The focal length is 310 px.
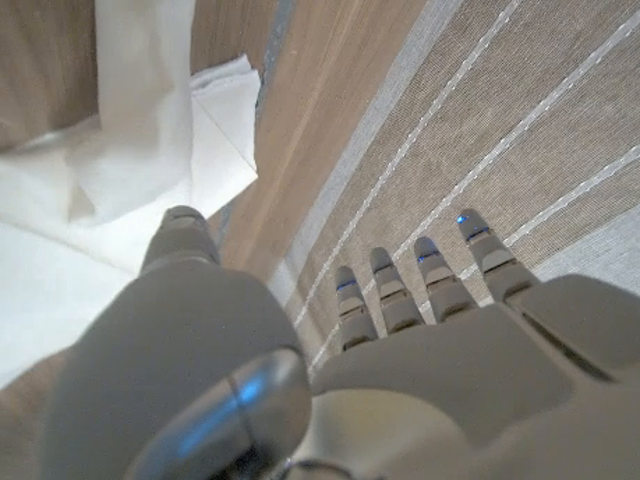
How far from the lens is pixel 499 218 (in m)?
0.46

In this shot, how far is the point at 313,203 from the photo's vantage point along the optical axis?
692 mm

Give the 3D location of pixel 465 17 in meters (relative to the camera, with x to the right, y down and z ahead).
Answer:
(0.193, -0.269, 0.399)

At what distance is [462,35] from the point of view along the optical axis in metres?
0.41

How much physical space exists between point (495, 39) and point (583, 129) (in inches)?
5.97

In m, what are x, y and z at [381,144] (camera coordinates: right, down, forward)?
(0.110, -0.154, 0.542)

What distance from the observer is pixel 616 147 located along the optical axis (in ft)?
1.12

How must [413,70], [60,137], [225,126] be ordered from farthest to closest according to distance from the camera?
[413,70] → [225,126] → [60,137]

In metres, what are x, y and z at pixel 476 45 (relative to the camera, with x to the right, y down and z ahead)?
(0.210, -0.238, 0.401)

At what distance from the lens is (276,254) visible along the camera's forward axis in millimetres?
778

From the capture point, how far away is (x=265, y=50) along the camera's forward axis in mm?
275

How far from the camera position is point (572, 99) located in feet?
1.17

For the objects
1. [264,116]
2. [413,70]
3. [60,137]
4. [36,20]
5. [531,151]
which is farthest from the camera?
[413,70]

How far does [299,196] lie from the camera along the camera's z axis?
23.50 inches

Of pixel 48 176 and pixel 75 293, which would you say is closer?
pixel 48 176

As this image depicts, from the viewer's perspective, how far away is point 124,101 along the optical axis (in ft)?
0.66

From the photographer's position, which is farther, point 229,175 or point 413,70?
point 413,70

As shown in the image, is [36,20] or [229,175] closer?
[36,20]

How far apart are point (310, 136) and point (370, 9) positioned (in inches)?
6.31

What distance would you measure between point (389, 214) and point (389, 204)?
18 mm

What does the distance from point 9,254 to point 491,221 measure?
21.15 inches

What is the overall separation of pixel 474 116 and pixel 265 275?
1.986ft

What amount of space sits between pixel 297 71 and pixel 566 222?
1.312ft
